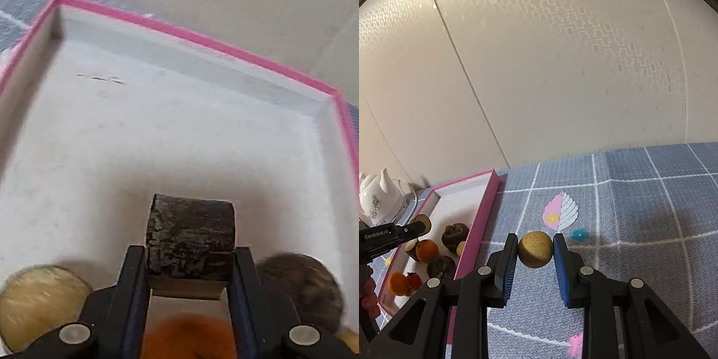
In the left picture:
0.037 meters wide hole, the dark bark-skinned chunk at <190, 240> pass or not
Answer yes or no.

yes

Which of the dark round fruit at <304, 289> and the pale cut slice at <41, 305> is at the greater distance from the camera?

It would be the dark round fruit.

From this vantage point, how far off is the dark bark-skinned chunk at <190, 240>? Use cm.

Roughly 10.9 centimeters.

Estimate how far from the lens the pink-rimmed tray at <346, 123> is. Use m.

Estimated at 0.235 meters.

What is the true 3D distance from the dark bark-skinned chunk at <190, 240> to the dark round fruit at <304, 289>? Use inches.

approx 2.8 inches

